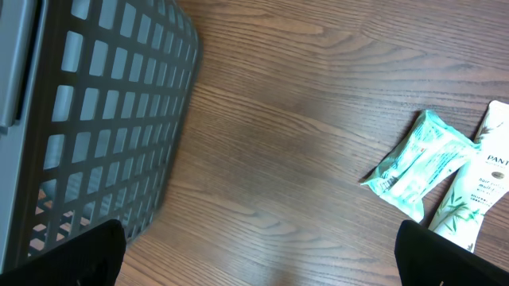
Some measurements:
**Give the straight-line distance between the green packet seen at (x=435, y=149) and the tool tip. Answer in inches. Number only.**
12.1

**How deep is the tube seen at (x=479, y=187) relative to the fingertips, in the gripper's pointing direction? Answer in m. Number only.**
0.188

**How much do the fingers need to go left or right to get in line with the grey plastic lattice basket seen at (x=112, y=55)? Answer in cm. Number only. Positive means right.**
-11.4

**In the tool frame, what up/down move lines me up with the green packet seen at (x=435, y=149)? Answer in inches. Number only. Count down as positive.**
2.8

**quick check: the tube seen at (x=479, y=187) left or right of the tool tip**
right

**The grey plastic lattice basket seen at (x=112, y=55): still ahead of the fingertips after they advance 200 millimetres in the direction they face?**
no

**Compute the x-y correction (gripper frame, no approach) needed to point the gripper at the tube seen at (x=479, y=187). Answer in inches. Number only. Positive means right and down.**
(10.8, 4.4)

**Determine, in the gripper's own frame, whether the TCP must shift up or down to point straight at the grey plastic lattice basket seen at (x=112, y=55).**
up

